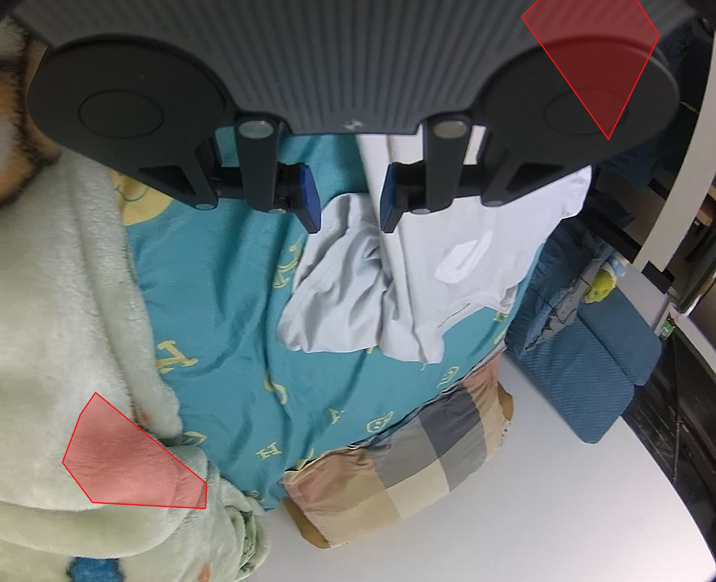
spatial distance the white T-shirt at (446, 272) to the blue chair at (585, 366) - 121.0 centimetres
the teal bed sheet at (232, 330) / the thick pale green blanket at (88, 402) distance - 21.3 centimetres
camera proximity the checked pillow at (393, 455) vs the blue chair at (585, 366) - The checked pillow
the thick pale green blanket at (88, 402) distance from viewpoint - 10.7 centimetres
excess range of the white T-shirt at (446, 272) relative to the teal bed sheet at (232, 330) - 6.4 centimetres
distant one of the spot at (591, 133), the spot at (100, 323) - The spot at (100, 323)
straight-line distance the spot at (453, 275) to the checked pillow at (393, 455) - 61.6 centimetres
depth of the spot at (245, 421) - 44.0 centimetres
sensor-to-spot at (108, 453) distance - 11.3 centimetres
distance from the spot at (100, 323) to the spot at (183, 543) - 20.9 centimetres
